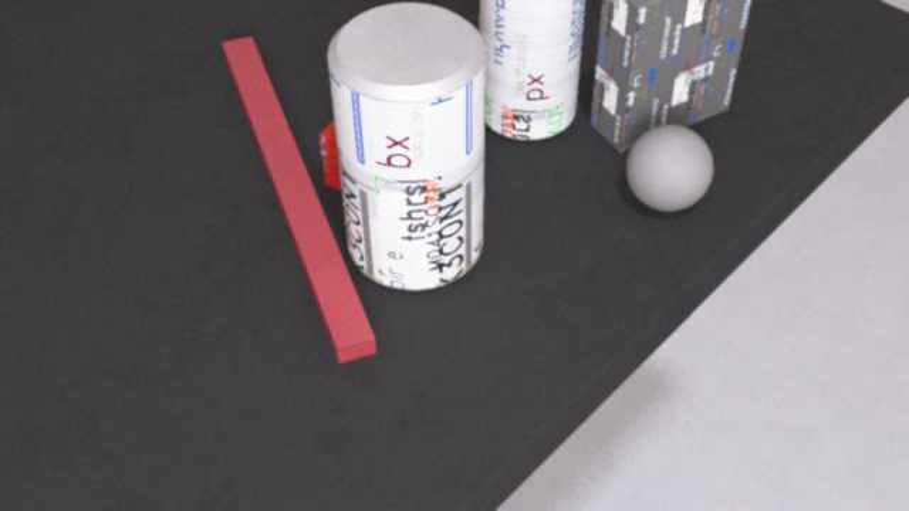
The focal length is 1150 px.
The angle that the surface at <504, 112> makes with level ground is 90°.
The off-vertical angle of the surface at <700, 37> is 0°.
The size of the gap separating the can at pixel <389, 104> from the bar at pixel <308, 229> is 0.5 cm.
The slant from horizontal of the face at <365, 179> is 90°.
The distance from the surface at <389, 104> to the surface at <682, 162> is 16.4 cm.
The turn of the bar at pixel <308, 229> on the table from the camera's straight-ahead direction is 20°.
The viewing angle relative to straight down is 43°.
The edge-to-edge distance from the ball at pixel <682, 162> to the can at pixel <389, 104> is 7.6 cm.
